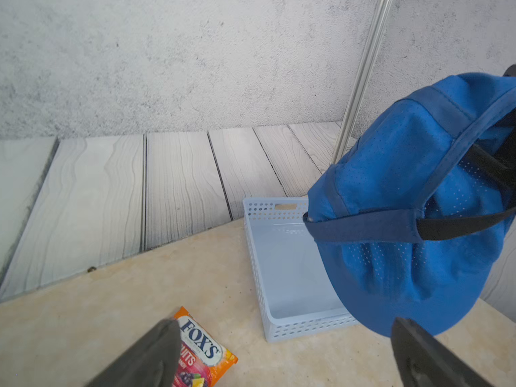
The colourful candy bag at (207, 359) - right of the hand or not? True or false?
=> false
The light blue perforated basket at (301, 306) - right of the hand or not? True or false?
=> true
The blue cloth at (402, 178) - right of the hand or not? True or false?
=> true
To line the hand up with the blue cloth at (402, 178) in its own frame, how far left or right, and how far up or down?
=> right: 8 centimeters, up: 3 centimeters
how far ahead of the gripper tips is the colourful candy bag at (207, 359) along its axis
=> 14 centimeters
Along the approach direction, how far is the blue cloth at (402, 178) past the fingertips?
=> 8 centimeters
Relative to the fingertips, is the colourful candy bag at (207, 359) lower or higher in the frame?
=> lower
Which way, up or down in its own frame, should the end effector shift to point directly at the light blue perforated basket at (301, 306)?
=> down
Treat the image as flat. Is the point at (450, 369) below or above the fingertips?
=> below
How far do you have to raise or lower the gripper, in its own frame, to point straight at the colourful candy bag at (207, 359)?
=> down: 27 centimeters
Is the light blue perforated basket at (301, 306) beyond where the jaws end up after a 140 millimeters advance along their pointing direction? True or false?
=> true
